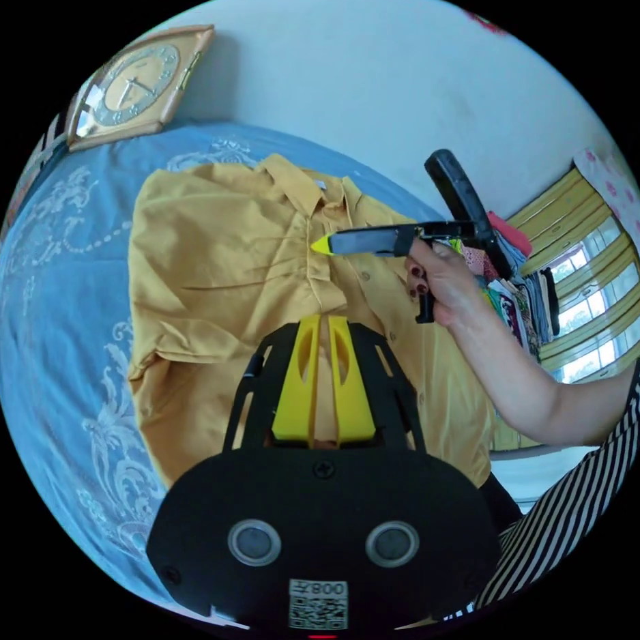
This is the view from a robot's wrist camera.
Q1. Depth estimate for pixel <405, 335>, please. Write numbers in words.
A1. thirty-one centimetres

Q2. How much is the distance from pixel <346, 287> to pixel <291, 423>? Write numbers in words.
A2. twenty-five centimetres

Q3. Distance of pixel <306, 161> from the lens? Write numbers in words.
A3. forty-one centimetres

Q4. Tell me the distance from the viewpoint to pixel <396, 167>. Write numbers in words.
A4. sixty-five centimetres

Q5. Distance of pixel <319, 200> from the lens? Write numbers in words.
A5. thirty-two centimetres

